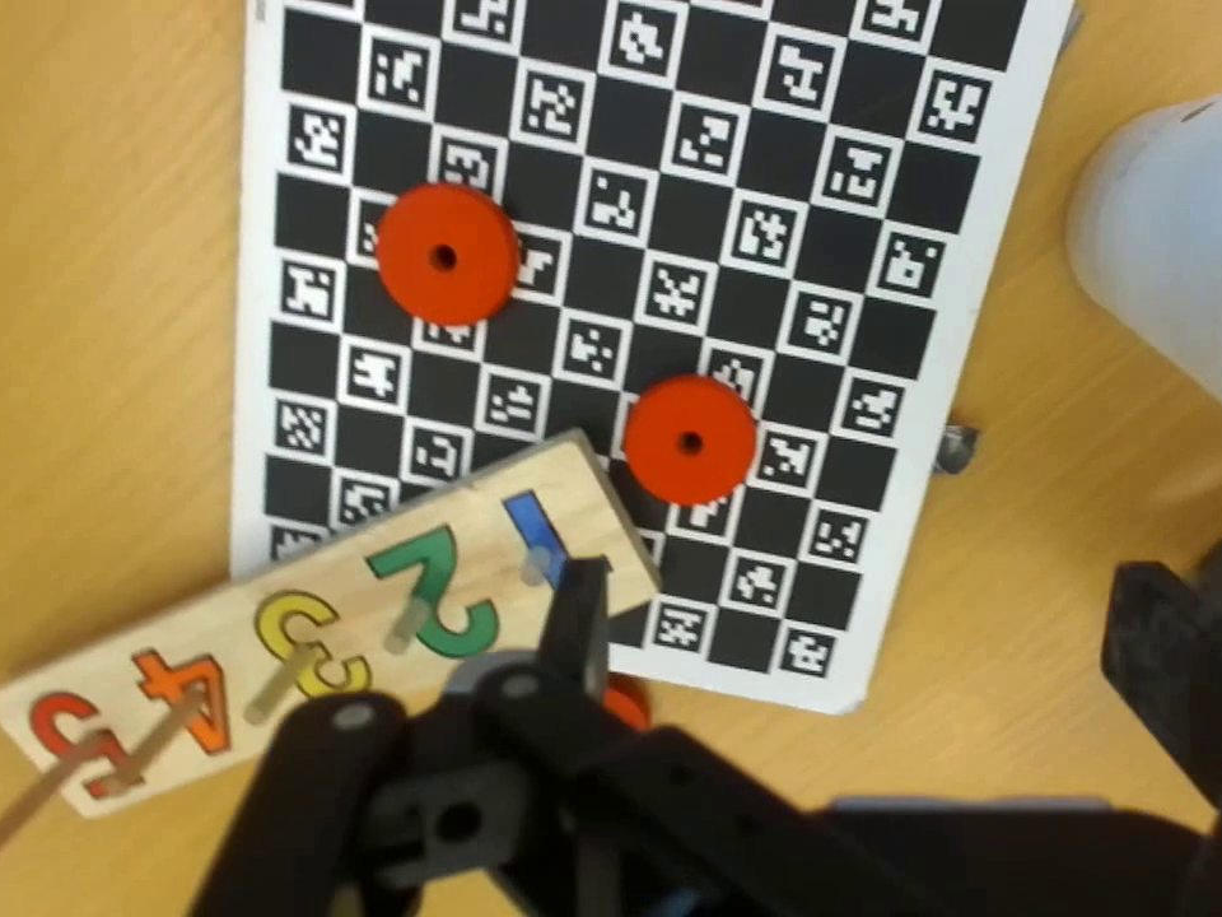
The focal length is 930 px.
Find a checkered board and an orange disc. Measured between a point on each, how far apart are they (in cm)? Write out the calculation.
Checkered board: at (746, 157), depth ≈ 24.0 cm
Orange disc: at (446, 237), depth ≈ 24.1 cm
Difference across the image ≈ 8.0 cm
Depth difference = 24.1 - 24.0 = 0.1 cm
Straight-line distance = √(difference across the image² + depth difference²) = √(8.0² + 0.1²) = 8.0 cm
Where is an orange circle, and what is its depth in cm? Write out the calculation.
Location: (689, 431)
Edges: (624, 440), (754, 440)
Size in the image = 754 - 624 = 130 px
Physical size ≈ 3.6 cm
Depth = focal length × physical size / size in the image = 930 × 3.6 / 130 = 25.8 cm
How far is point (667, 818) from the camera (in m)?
0.085
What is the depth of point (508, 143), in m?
0.242
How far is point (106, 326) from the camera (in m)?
0.268
